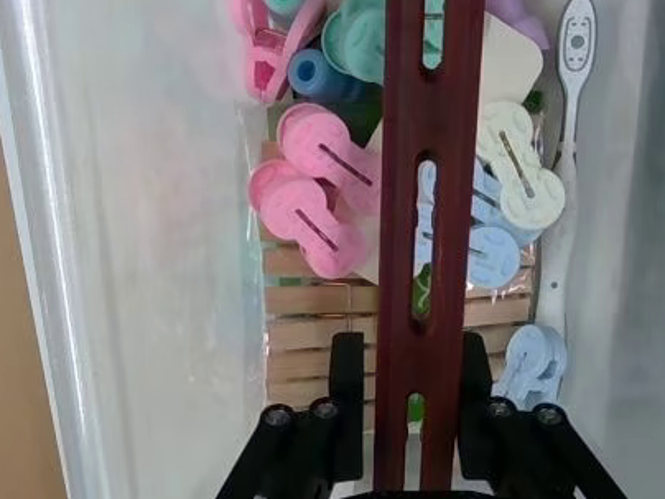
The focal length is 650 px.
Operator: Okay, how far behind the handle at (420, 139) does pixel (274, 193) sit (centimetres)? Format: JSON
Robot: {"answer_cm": 11.1}
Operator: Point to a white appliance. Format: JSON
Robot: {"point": null}
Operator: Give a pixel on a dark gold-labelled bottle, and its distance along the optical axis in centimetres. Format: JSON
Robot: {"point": null, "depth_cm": null}
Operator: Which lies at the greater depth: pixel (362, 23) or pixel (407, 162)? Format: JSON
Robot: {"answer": "pixel (362, 23)"}
